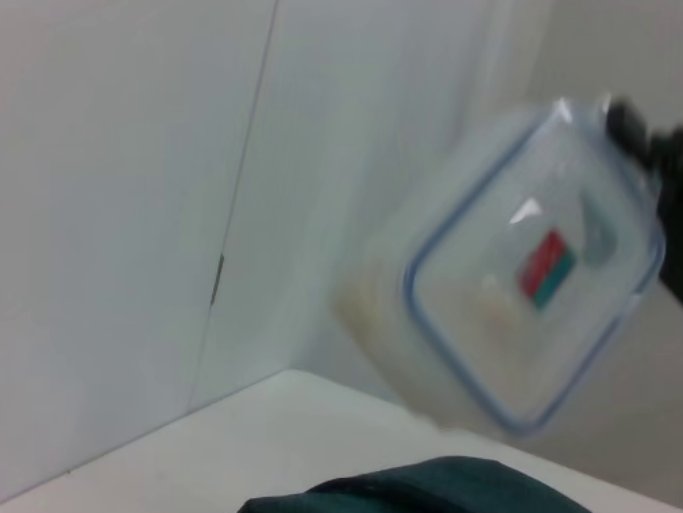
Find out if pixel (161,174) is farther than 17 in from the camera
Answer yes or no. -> Yes
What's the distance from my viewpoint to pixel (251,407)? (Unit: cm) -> 77.1 cm
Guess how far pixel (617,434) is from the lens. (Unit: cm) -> 166.0 cm
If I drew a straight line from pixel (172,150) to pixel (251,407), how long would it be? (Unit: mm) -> 303 mm
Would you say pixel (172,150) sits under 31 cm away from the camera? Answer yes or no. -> No
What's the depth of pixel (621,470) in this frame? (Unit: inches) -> 65.5 in
